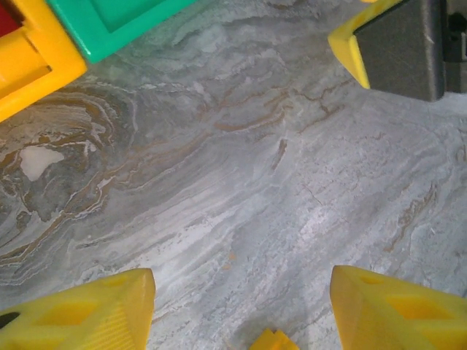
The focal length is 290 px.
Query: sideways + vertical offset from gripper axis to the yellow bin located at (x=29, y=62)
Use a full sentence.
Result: In the wrist camera view, aligning the jaws with the yellow bin located at (x=29, y=62) takes a move of 98 millimetres left and 62 millimetres up.
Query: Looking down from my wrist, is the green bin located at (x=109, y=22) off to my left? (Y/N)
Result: Y
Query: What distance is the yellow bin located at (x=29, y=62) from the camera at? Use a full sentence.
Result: The photo places the yellow bin located at (x=29, y=62) at a depth of 131 millimetres.
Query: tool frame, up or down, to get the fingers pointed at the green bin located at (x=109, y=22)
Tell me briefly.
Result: Shift up.
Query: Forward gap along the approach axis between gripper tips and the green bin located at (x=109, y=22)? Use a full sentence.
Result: The approach depth from the fingertips to the green bin located at (x=109, y=22) is about 91 millimetres.
